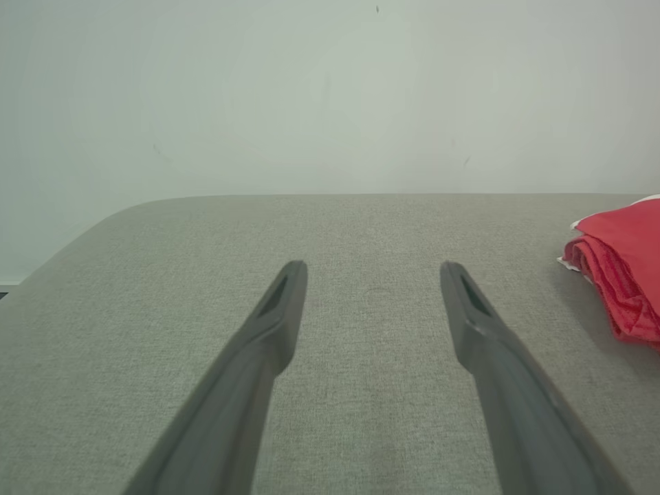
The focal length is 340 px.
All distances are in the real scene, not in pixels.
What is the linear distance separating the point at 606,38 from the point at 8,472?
89.7 centimetres

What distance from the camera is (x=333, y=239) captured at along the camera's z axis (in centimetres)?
35.8

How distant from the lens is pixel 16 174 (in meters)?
0.68

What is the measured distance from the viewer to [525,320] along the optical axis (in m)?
0.24

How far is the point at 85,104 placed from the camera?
61.8 cm

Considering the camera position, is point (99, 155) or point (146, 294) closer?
point (146, 294)

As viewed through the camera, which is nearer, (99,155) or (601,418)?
(601,418)

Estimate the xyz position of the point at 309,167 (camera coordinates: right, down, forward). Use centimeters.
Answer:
(-3.8, -15.6, 66.1)

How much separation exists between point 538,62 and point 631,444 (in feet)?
2.04

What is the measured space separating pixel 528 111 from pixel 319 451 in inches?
26.58

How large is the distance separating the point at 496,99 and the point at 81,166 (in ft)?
2.60

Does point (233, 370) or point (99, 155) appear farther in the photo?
point (99, 155)

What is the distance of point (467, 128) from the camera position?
0.62m

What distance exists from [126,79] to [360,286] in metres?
0.58

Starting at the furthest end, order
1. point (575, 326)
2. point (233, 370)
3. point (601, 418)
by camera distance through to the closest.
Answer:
point (575, 326) > point (601, 418) > point (233, 370)

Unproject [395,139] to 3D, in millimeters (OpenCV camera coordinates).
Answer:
(126, -205, 631)

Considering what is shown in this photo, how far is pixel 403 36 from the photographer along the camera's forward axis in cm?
55.0

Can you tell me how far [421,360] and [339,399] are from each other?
2.45 inches

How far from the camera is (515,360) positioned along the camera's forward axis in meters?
0.07

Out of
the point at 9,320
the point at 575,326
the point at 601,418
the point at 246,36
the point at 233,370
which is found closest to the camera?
the point at 233,370

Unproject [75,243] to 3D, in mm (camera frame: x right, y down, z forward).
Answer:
(-302, -4, 415)

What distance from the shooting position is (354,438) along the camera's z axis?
0.19m

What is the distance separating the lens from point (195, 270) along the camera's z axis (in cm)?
32.8
